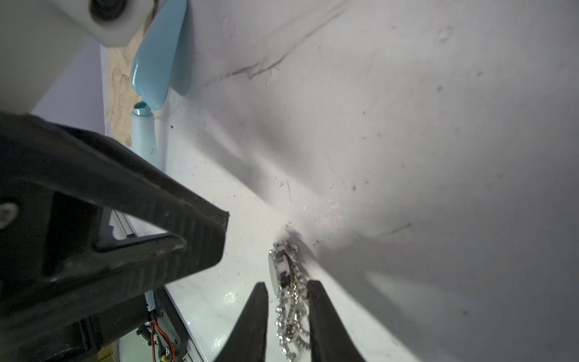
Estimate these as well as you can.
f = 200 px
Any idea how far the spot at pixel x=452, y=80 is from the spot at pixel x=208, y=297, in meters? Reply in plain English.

The estimated distance from the spot at pixel x=208, y=297 to the spot at pixel x=452, y=80 is 0.230 m.

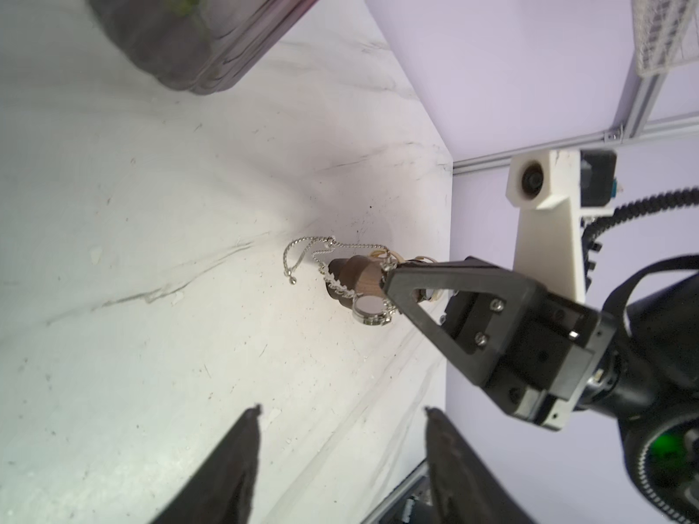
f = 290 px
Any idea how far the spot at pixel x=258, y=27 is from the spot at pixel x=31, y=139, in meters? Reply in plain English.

The estimated distance from the spot at pixel x=31, y=139 to the spot at pixel x=258, y=27 is 0.135 m.

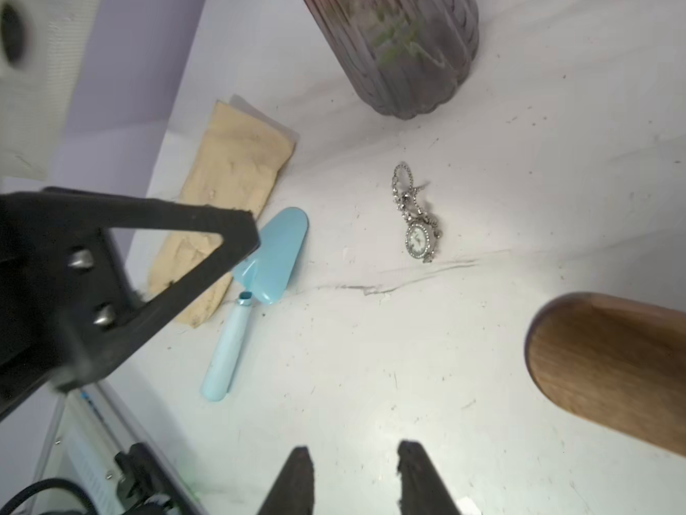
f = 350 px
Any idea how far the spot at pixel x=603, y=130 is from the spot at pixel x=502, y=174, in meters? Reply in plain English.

The estimated distance from the spot at pixel x=502, y=174 to the spot at pixel x=603, y=130 is 0.064 m.

